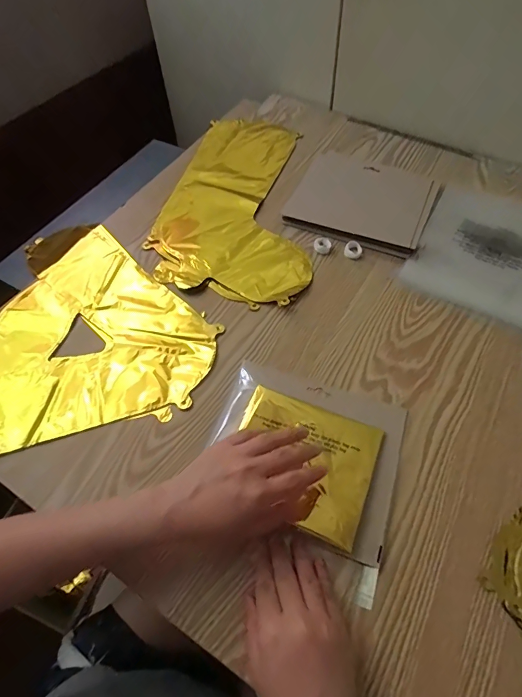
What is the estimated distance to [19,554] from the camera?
303 millimetres

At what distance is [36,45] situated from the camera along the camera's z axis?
953 millimetres

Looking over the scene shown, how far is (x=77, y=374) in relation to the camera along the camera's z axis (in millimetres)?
480

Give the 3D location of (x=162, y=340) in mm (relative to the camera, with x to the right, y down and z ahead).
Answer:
(-121, -9, 498)

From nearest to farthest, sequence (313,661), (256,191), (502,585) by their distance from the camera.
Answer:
(313,661)
(502,585)
(256,191)

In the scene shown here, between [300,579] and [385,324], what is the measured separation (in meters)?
0.31

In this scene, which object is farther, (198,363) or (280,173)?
(280,173)

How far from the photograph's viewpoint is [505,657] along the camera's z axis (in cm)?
32.2

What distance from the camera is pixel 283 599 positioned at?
31.7 centimetres

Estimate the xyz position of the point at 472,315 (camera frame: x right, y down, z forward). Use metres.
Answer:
(0.269, -0.041, 0.511)

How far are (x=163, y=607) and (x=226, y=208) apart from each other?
53.1 cm

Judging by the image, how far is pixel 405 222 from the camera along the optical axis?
0.59 meters

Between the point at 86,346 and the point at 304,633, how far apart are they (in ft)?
1.27

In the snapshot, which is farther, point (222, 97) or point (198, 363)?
point (222, 97)

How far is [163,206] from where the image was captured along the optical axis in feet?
2.11

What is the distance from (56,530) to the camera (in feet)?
1.03

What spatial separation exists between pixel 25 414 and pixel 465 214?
0.65m

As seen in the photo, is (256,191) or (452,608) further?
(256,191)

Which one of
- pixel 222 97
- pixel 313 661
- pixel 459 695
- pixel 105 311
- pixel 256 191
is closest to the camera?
pixel 313 661

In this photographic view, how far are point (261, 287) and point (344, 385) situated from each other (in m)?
0.18

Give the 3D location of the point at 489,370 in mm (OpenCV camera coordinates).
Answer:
(265, 26, 466)

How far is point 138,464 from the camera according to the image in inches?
16.38

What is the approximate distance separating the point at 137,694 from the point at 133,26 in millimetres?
1417
